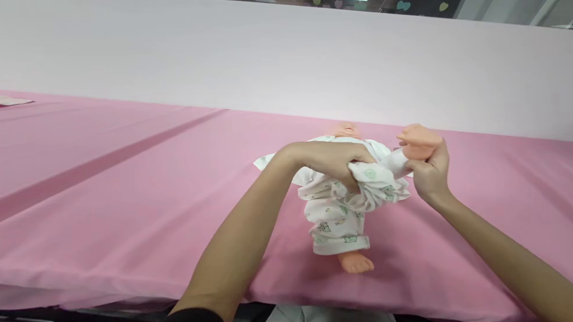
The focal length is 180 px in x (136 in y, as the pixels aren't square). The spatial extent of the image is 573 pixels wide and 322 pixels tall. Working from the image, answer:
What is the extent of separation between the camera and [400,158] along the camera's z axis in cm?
24.3

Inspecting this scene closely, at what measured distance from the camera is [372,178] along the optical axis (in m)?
0.192

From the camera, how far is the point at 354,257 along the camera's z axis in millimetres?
236

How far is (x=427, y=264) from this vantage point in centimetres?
24.4

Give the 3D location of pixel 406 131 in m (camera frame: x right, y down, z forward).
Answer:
(0.151, -0.050, 0.203)

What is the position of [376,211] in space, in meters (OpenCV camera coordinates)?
(0.179, 0.134, 0.338)

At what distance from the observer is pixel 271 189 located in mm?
212

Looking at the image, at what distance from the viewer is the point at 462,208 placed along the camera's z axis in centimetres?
19.2

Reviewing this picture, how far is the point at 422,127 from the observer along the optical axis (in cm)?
19.5

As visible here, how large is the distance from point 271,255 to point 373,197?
0.629 ft

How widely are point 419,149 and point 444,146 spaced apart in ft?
0.128

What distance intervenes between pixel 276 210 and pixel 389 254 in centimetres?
20.9

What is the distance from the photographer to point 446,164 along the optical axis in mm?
200

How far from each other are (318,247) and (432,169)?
20.8 centimetres

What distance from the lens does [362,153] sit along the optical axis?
20.9 centimetres

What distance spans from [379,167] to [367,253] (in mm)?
194

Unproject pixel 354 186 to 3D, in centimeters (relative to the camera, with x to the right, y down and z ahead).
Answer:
(8.6, 4.4, 22.2)
